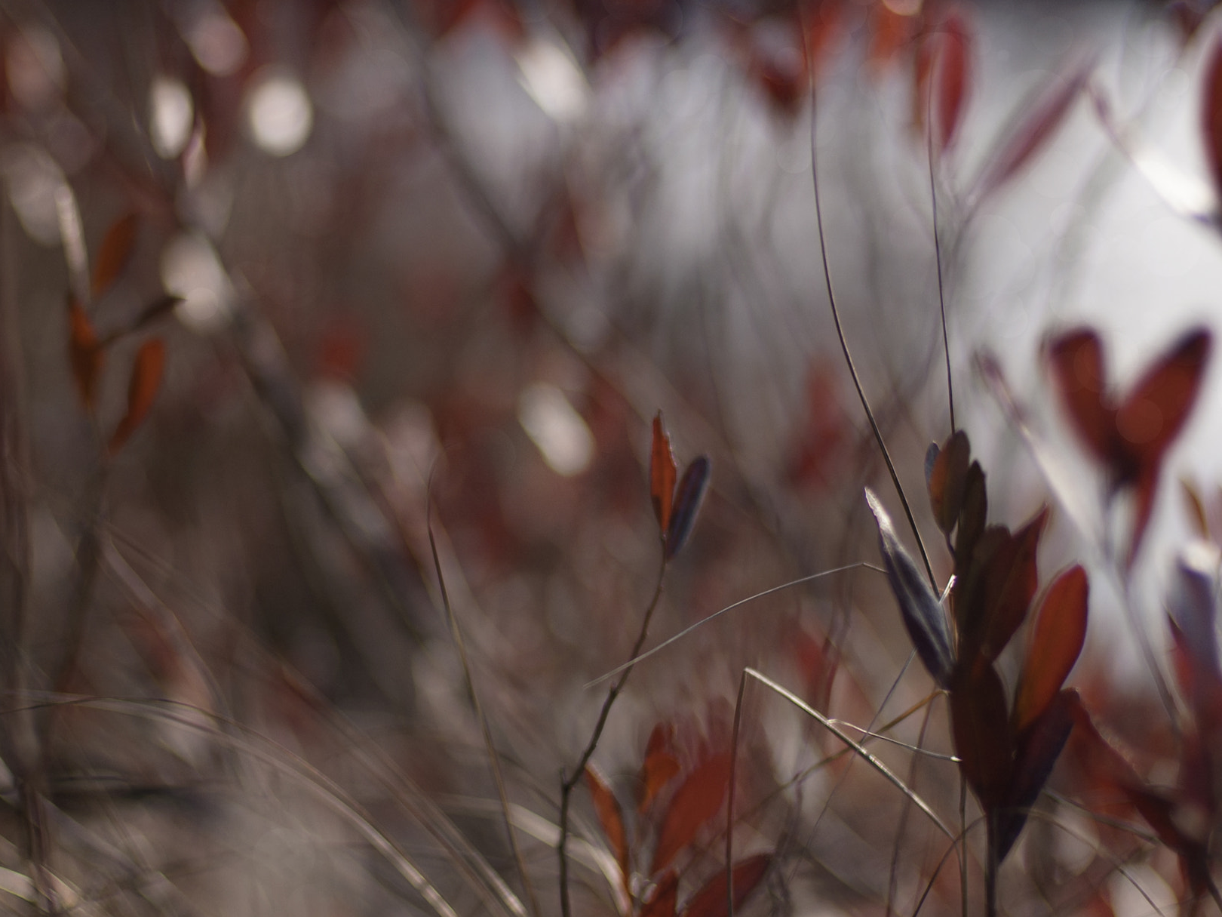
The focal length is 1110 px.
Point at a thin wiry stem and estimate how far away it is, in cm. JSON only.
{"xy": [836, 315], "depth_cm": 17.1}
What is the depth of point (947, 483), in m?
0.16
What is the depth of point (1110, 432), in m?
0.21
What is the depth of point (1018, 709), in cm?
16.2
